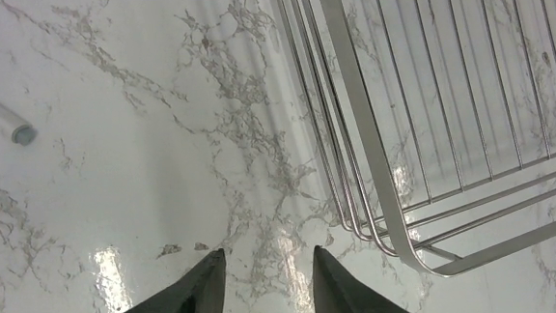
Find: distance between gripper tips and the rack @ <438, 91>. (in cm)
Close to 23.0 cm.
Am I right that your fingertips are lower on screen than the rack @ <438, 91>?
Yes.
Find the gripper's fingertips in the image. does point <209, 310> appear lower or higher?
In the image, point <209, 310> appears lower than the gripper's fingertips.
